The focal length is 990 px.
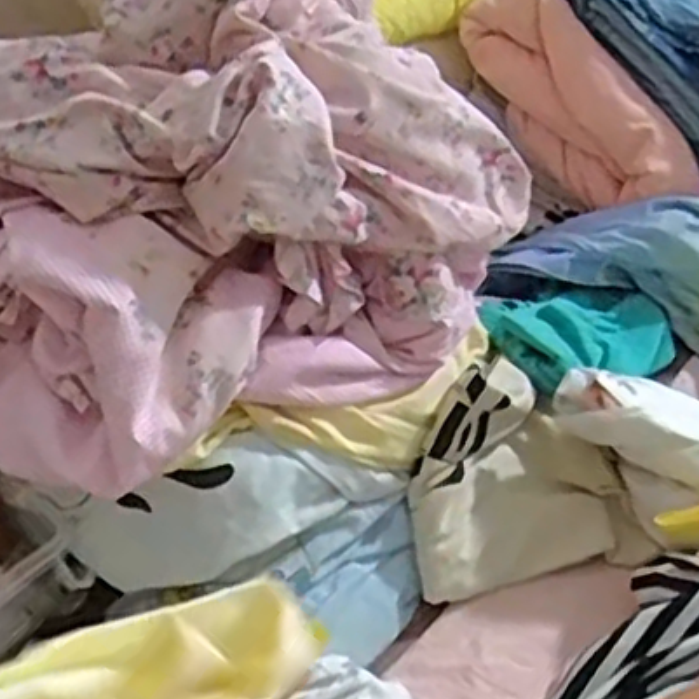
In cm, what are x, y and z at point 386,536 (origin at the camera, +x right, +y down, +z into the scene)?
(2.8, 13.7, 73.9)

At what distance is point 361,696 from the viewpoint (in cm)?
66.5

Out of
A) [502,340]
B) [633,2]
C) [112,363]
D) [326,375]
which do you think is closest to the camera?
[112,363]

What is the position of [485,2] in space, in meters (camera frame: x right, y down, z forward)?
(0.131, -0.335, 0.934)

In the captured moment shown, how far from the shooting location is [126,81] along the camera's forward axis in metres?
0.677

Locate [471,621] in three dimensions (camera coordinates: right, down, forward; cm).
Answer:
(8.9, 19.7, 72.4)

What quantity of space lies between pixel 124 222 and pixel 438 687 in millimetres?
380

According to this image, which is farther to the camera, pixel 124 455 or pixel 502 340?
pixel 502 340

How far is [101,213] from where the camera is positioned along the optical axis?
65.6cm

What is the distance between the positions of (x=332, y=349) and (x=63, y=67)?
26.7 centimetres

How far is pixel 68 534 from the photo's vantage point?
718 mm

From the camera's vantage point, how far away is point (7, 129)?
0.679 metres

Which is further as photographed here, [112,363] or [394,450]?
[394,450]

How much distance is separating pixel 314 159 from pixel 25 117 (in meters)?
0.207

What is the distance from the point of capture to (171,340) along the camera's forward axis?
649 mm

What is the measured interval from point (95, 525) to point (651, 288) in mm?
521

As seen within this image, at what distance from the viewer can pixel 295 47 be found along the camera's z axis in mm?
678

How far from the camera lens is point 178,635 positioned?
0.939 feet

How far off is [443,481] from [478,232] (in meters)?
0.183

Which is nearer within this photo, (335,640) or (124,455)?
(124,455)

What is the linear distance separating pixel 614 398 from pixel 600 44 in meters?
0.374

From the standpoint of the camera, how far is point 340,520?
716 millimetres

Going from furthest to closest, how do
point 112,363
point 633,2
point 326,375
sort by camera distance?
point 633,2, point 326,375, point 112,363
